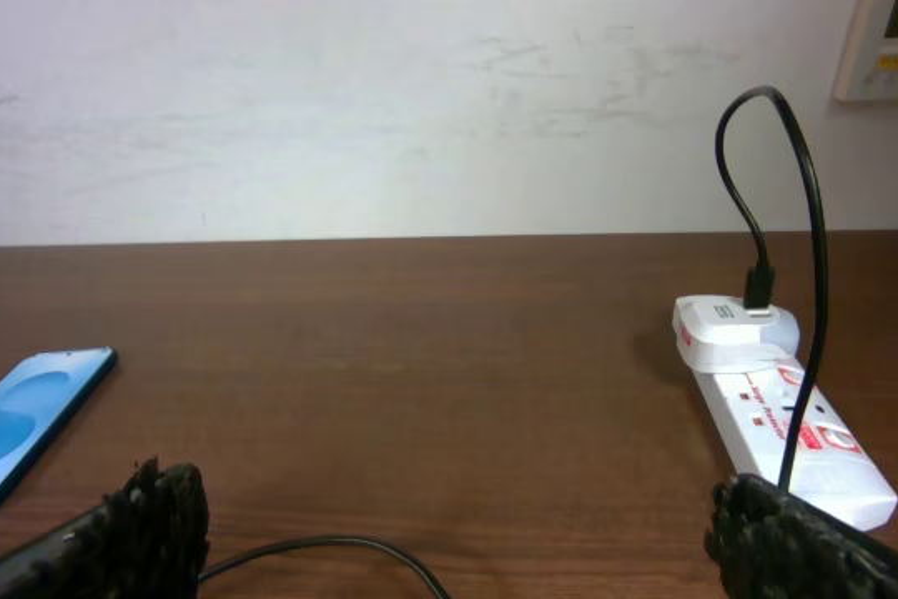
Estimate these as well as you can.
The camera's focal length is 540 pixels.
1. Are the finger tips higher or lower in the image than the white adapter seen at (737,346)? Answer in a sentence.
The finger tips are lower in the image.
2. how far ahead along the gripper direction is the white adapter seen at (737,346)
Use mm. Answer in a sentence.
Along the tool axis, the white adapter seen at (737,346) sits beyond the tool tip by 224 mm.
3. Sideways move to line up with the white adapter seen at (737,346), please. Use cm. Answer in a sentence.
The lateral move that lines the hand up with the white adapter seen at (737,346) is 16.7 cm right.
